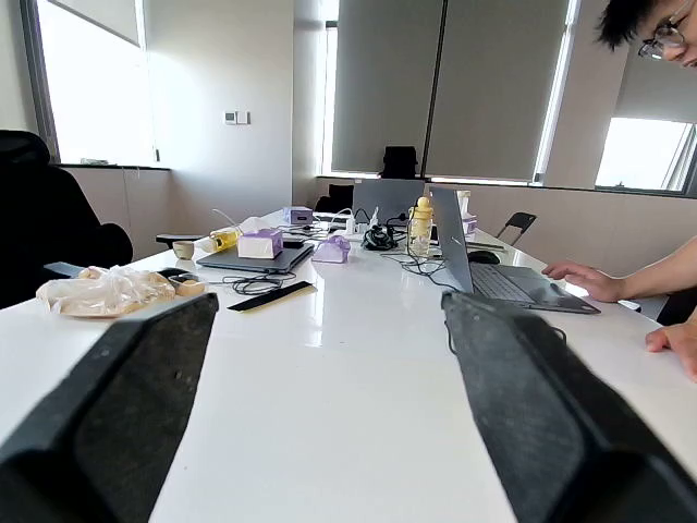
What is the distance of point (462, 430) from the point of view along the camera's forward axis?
13.33 inches

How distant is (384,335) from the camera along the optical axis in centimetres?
53.2

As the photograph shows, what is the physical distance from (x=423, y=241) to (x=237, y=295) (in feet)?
2.07

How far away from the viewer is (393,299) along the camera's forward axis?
685 mm

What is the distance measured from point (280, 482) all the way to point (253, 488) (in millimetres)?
22

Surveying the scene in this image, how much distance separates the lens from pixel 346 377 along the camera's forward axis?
0.41m

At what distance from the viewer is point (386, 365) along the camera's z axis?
0.45m

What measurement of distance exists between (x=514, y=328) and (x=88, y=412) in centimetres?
8.0

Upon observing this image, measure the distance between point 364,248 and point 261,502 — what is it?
3.003ft

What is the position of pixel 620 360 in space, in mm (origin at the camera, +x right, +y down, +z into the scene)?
(421, 118, 494)

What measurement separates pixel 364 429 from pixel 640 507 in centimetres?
31.2

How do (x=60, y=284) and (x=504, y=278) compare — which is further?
(x=504, y=278)

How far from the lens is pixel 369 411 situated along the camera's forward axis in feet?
1.18

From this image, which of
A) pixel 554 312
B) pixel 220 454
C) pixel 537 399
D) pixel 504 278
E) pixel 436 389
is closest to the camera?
pixel 537 399

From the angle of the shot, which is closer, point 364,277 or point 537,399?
point 537,399

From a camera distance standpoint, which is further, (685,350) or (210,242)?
(210,242)

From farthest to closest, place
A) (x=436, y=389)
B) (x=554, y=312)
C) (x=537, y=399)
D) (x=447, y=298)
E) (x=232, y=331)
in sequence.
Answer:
1. (x=554, y=312)
2. (x=232, y=331)
3. (x=436, y=389)
4. (x=447, y=298)
5. (x=537, y=399)

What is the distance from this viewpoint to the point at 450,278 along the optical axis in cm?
84.4

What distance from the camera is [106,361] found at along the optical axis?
6.2 centimetres

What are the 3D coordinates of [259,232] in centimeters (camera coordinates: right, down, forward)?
(-20.9, -12.7, 87.2)

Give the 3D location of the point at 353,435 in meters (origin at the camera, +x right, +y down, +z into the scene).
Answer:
(0.014, 0.152, 0.325)

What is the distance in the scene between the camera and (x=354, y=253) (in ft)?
3.42
